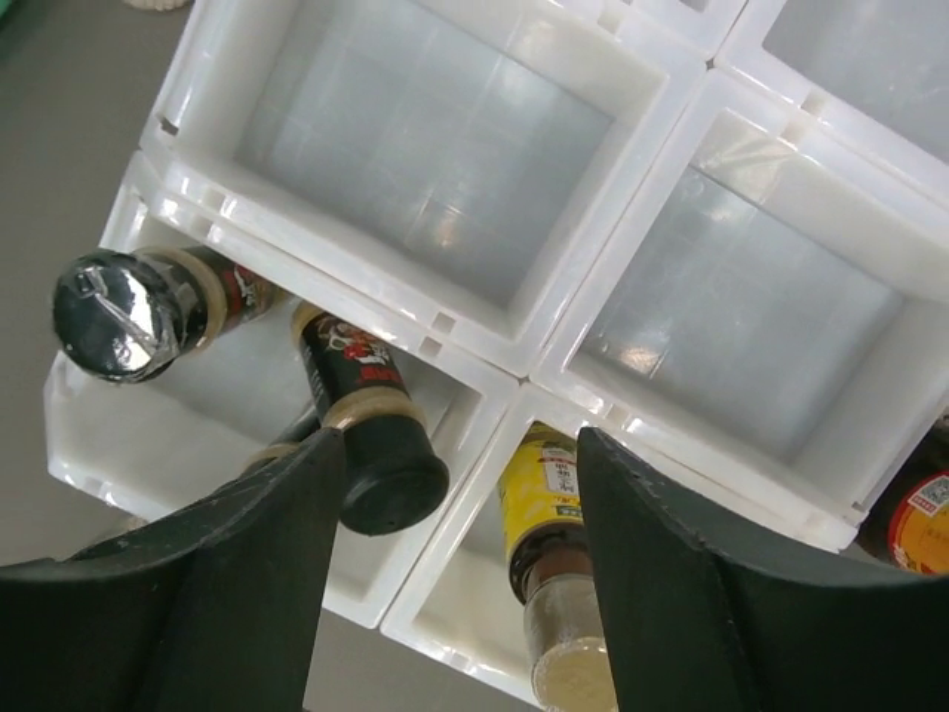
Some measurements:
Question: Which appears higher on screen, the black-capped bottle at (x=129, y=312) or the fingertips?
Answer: The black-capped bottle at (x=129, y=312).

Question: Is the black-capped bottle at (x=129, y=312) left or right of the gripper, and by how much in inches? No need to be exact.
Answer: Left 4 in.

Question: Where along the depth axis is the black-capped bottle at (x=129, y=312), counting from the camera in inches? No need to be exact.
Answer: 7 in.

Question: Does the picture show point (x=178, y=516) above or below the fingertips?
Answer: Below.

